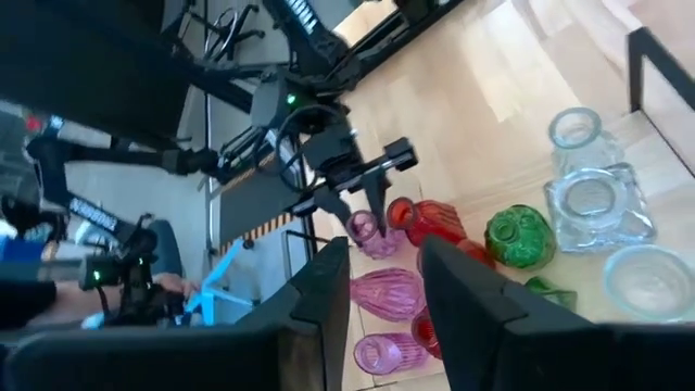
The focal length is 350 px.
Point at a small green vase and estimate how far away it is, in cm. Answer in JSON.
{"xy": [519, 238], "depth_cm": 33.6}
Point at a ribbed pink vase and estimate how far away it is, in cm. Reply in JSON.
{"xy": [387, 291], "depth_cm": 42.6}
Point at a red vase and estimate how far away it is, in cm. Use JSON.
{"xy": [428, 217], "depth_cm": 39.1}
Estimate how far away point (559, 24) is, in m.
0.481
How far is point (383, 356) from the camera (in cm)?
39.0
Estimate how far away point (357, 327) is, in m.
0.551
